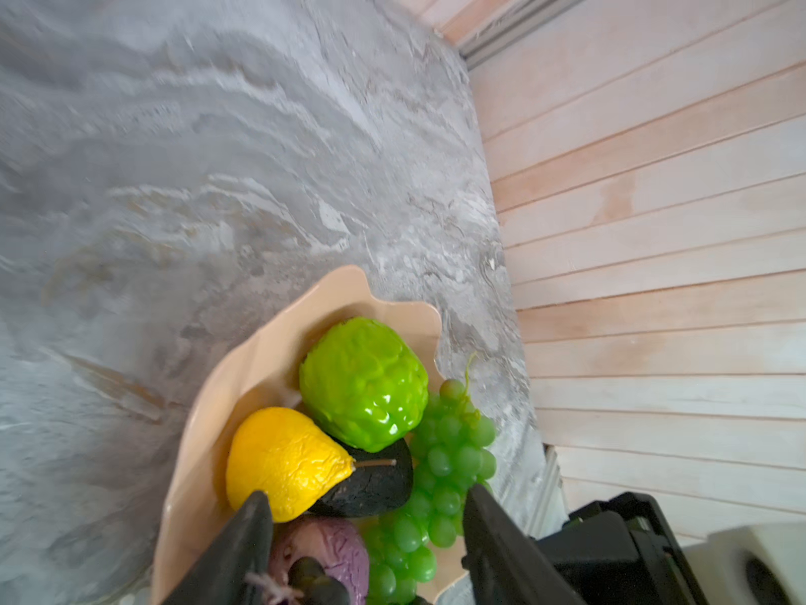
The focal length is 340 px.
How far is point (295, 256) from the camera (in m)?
0.25
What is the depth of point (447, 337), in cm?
41.2
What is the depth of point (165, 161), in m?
0.19
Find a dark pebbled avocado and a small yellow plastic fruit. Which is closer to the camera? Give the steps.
Dark pebbled avocado: pixel (372, 492), depth ≈ 21.0 cm
Small yellow plastic fruit: pixel (287, 461), depth ≈ 15.7 cm
Comparison: 15.7 < 21.0
Answer: small yellow plastic fruit
